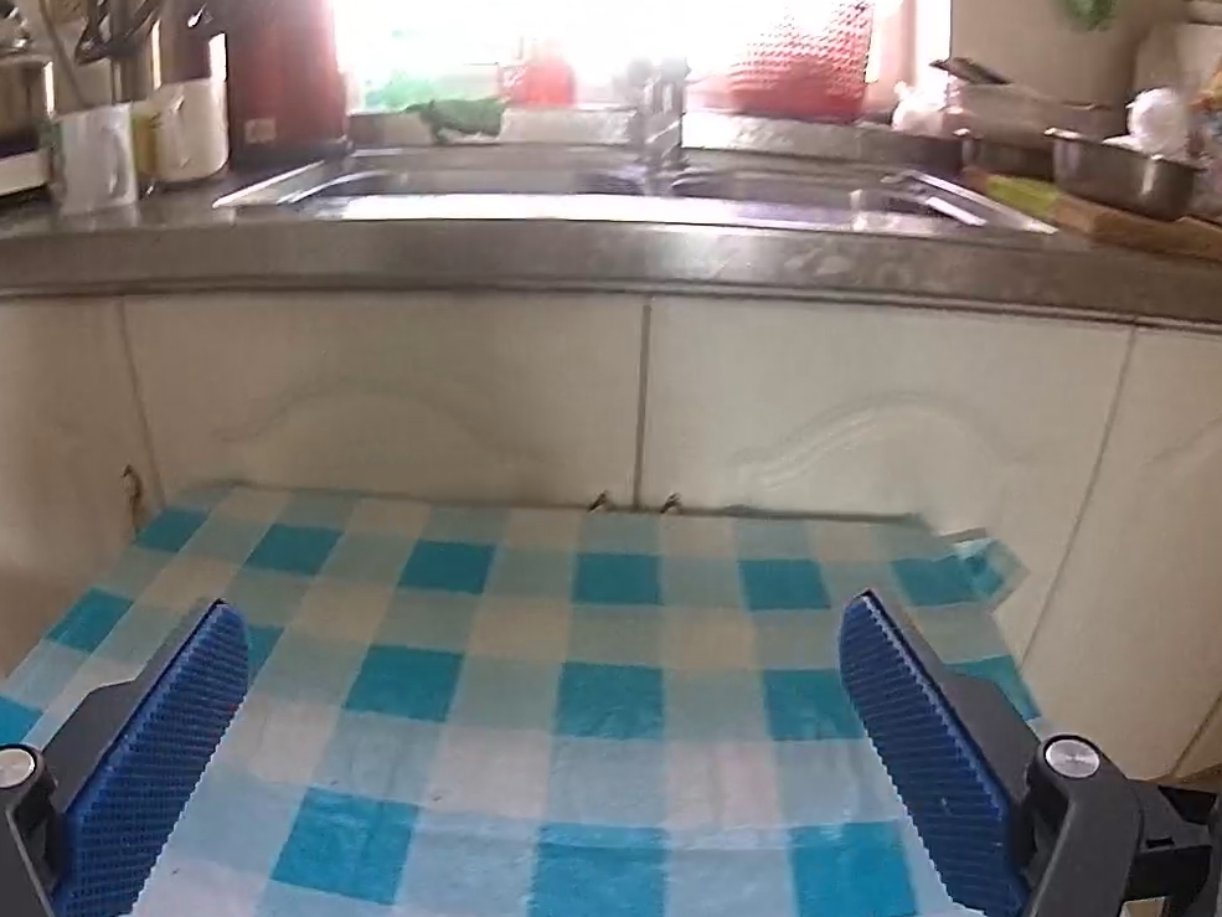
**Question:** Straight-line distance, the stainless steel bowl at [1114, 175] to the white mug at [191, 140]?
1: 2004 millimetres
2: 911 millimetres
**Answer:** 2

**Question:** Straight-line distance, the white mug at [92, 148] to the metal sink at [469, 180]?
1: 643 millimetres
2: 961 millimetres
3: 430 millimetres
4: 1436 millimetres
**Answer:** 3

